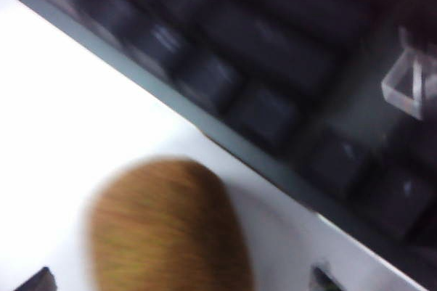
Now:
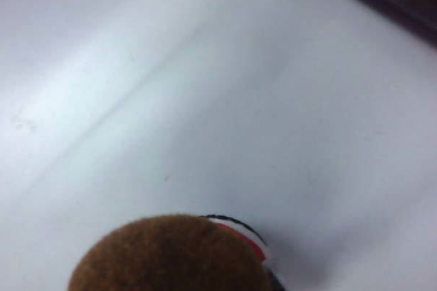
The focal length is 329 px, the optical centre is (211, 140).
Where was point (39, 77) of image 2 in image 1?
out of view
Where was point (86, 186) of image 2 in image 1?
out of view
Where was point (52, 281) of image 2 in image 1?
out of view
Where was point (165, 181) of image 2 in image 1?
out of view
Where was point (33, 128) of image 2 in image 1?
out of view
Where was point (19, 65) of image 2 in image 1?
out of view
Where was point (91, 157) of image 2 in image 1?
out of view
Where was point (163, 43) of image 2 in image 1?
out of view
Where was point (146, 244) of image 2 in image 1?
on the gripper
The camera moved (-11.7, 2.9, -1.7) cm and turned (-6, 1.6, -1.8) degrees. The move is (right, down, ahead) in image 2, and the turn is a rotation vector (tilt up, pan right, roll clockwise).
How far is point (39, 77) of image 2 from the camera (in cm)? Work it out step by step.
Same point in image 1: out of view, so can't triangulate
Depth: about 19.9 cm
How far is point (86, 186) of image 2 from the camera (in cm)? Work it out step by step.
Same point in image 1: out of view, so can't triangulate
Depth: about 18.8 cm
